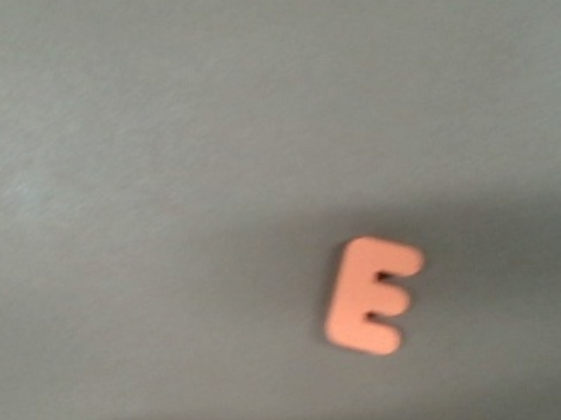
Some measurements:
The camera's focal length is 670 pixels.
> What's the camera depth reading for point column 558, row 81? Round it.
Estimated at 20cm.
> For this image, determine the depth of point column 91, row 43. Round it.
Depth: 20cm.
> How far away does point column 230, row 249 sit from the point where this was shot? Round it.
It's about 20cm away.
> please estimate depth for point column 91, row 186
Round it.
That's 20cm.
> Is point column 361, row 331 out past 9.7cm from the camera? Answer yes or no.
Yes
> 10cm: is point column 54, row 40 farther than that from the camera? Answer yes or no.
Yes
